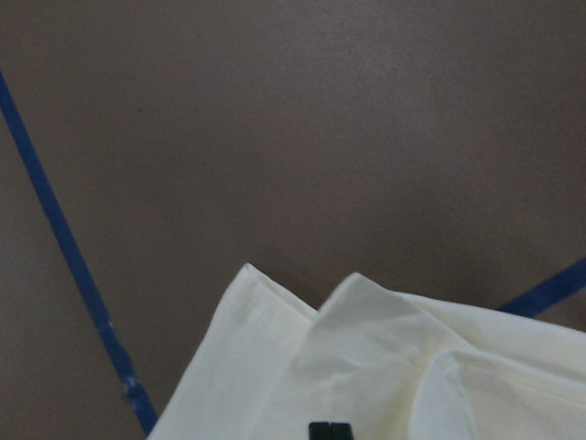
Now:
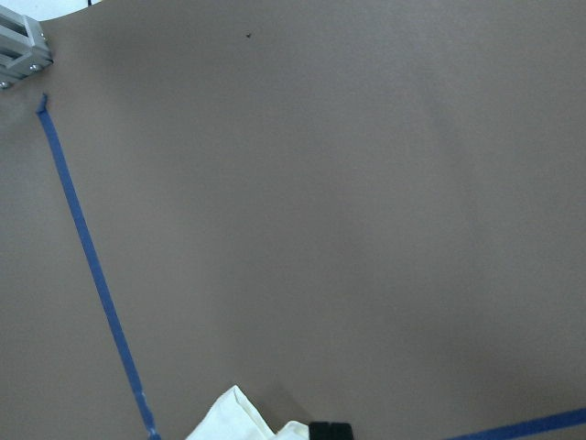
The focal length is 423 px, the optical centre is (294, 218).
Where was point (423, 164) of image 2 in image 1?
out of view
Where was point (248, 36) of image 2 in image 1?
out of view
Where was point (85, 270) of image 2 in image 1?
[18, 171]
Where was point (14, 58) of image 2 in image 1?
out of view
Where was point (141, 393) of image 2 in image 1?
[108, 325]
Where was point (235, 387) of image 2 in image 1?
[248, 264]
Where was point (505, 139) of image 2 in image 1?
out of view
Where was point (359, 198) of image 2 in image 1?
out of view
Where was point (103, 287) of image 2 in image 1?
[44, 184]
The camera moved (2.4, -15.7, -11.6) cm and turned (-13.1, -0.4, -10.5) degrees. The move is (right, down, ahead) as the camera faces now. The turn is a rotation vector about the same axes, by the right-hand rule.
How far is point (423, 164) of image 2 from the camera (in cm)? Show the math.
In image 1: out of view, so can't triangulate
Depth ≈ 28.8 cm
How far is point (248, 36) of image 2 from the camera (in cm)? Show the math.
In image 1: out of view, so can't triangulate
Depth ≈ 31.1 cm
